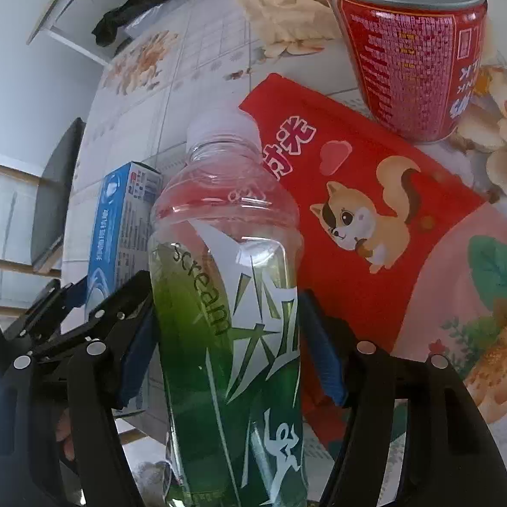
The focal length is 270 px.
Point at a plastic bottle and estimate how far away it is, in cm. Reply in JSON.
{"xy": [225, 240], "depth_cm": 9.4}
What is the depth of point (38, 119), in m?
1.020
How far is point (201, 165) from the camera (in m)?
0.112
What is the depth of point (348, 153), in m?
0.131
